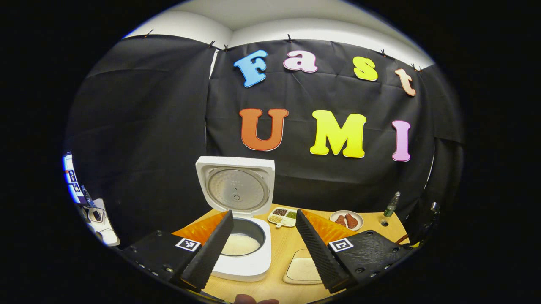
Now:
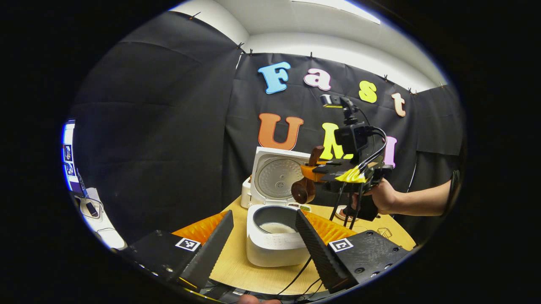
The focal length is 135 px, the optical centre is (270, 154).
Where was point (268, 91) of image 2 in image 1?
[246, 84]
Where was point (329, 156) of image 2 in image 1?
[325, 150]
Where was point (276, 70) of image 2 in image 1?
[252, 60]
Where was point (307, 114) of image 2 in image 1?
[292, 103]
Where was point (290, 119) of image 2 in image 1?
[272, 111]
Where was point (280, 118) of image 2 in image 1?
[261, 112]
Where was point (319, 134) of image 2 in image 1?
[309, 124]
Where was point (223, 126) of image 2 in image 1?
[204, 128]
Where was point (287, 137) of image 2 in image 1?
[271, 132]
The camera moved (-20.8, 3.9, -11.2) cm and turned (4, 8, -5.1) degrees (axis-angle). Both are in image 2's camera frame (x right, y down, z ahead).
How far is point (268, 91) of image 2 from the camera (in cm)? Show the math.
In image 1: (246, 84)
Lens distortion: too large to triangulate
Estimated depth ≈ 90.6 cm
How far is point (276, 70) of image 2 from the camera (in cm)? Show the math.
In image 1: (252, 60)
Lens distortion: too large to triangulate
Estimated depth ≈ 87.0 cm
